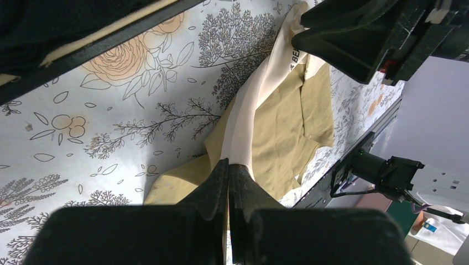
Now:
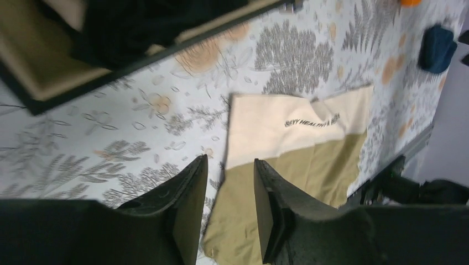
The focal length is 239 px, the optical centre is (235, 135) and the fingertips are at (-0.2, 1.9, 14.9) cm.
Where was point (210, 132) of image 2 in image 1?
[150, 147]
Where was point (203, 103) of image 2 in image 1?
[134, 116]
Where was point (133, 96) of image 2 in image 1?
[25, 122]
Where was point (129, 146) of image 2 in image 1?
[34, 183]
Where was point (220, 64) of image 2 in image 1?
[151, 66]
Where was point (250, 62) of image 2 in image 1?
[192, 58]
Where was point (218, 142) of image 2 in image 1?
[162, 155]
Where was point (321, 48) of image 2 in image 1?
[282, 32]
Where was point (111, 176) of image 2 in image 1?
[16, 222]
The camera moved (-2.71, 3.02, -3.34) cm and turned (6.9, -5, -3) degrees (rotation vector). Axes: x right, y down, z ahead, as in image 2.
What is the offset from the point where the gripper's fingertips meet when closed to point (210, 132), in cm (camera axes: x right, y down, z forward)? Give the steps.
In image 1: (150, 147)
Lens distortion: small
With the camera's turn undone = (150, 147) rotated by (-6.9, 5, 3) degrees = (171, 172)
Disparity in y = 172 − 132 = 40 px
Pixels from centre = 172 − 135 = 37 px
Depth = (focal length × move down − pixels from centre × move ahead) / disparity = (239 × 3.02 − 37 × (-3.34)) / 40 = (721.78 − (-123.58)) / 40 = 845.36 / 40 = 21.1 cm
Right of the camera = (x − centre x) × depth / focal length = (210 − 235) × 21.1 / 239 = -2.2 cm
Down from the camera = (y − centre y) × depth / focal length = (132 − 135) × 21.1 / 239 = -0.3 cm
From the fingertips = (right, down, depth) − fingertips = (-2.2, -0.3, 21.1) − (-0.2, 1.9, 14.9) = (-2.0, -2.2, 6.2) cm
Would the fingertips close on that exact spot? no
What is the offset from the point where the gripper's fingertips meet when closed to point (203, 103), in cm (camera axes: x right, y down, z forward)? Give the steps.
In image 1: (134, 116)
Lens distortion: small
With the camera's turn undone = (134, 116) rotated by (-6.9, 5, 3) degrees = (158, 140)
Disparity in x = 158 − 203 = -45 px
Pixels from centre = 158 − 235 = -77 px
Depth = (focal length × move right − pixels from centre × move ahead) / disparity = (239 × (-2.71) − (-77) × (-3.34)) / (-45) = (-647.69 − 257.18) / (-45) = -904.87 / (-45) = 20.1 cm
Right of the camera = (x − centre x) × depth / focal length = (203 − 235) × 20.1 / 239 = -2.7 cm
Down from the camera = (y − centre y) × depth / focal length = (103 − 135) × 20.1 / 239 = -2.7 cm
From the fingertips = (right, down, depth) − fingertips = (-2.7, -2.7, 20.1) − (-0.2, 1.9, 14.9) = (-2.5, -4.6, 5.2) cm
Would the fingertips close on that exact spot? no
